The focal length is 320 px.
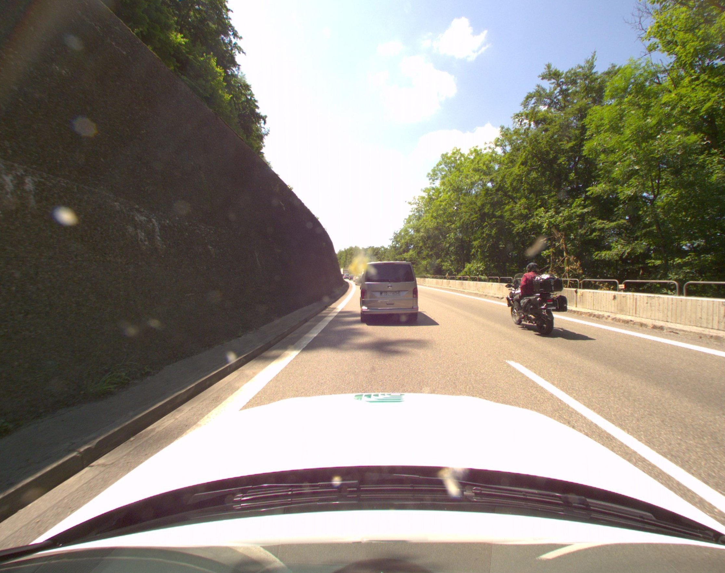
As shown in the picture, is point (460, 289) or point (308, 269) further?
point (460, 289)

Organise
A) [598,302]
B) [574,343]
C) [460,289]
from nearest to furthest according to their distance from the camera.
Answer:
[574,343], [598,302], [460,289]

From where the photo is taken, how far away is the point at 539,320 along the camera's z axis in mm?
7854

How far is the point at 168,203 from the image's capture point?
6.27 m

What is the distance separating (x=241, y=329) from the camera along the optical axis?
7.73 meters

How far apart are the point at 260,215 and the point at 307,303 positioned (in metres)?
4.76

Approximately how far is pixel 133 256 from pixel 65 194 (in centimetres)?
115

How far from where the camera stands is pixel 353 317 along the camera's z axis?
1147 cm

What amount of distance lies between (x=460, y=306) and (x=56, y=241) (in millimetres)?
13592

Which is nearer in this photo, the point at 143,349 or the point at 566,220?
the point at 143,349

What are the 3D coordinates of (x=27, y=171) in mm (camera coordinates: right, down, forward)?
(-3867, -1321, 3758)

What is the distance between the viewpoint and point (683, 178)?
1192cm

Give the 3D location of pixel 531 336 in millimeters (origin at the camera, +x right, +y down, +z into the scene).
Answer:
(4049, 1180, 7400)

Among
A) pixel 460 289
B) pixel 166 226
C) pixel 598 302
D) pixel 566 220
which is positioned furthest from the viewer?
pixel 460 289

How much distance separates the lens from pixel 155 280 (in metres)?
5.37

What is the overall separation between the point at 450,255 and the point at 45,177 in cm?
4184

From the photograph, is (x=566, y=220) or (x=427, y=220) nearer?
(x=566, y=220)

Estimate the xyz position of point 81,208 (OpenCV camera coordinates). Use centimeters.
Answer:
(-379, -105, 438)

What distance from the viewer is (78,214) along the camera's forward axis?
427cm

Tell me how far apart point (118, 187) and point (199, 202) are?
2.46 meters

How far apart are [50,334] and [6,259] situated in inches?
33.3

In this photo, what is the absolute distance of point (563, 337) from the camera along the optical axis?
729cm

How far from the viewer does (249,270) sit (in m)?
9.21
